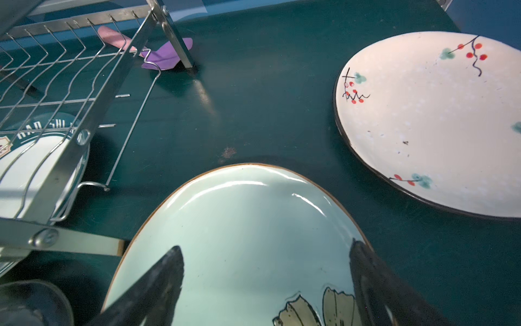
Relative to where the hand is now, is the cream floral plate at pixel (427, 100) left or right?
Right
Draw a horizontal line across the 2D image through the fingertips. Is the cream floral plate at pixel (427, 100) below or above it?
Above
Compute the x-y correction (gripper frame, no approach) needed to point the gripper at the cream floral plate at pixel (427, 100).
17.8 cm right, 4.4 cm up
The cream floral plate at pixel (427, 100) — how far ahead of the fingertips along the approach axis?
13.1 cm
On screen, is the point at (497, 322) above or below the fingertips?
Below
